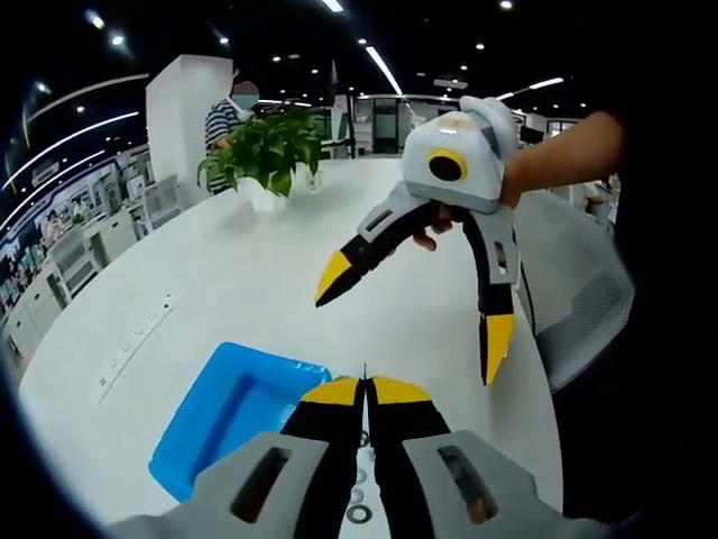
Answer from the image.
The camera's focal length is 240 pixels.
Operator: quick q: the surface at (274, 300) farther from cam than the surface at (212, 219)?
Robot: no
Operator: Okay, the surface at (233, 256) versus the surface at (535, 280): which one's closer to the camera?
Robot: the surface at (535, 280)
Operator: Identify the one closer to the camera: the surface at (555, 217) or the surface at (433, 128).
Robot: the surface at (433, 128)
